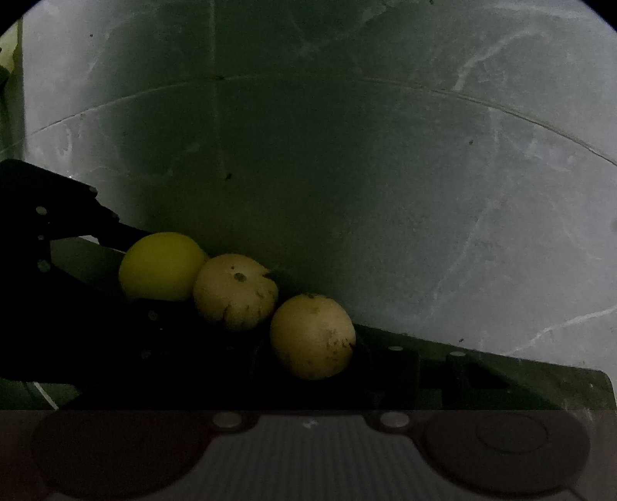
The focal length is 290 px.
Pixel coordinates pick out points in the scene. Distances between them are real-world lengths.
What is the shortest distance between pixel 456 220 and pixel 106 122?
0.721 feet

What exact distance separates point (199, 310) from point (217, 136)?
9.1 cm

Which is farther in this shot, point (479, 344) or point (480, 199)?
point (479, 344)

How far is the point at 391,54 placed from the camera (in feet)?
0.264

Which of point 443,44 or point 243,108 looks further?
point 243,108

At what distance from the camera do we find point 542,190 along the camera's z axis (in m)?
0.092

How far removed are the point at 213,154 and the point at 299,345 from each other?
0.346ft

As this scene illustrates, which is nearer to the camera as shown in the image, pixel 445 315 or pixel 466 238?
pixel 466 238

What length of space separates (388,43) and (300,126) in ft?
0.172

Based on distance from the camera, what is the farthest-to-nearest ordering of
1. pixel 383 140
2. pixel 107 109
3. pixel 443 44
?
pixel 107 109 → pixel 383 140 → pixel 443 44

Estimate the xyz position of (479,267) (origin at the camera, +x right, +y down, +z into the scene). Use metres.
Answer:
(0.086, -0.002, 0.133)

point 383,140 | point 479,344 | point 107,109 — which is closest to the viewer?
point 383,140

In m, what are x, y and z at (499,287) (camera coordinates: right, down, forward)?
(0.103, 0.009, 0.137)

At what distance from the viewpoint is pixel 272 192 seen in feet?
0.472

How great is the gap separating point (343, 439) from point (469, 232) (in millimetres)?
112

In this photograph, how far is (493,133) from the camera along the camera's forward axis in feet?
0.285

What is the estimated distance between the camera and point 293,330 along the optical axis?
0.126m

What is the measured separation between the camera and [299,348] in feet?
0.403

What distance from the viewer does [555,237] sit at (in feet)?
0.338

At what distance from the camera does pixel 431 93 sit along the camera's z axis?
86 mm

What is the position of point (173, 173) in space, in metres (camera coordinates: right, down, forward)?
(-0.086, -0.060, 0.155)

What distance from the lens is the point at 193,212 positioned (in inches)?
6.82

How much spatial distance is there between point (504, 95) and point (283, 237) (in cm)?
13.4
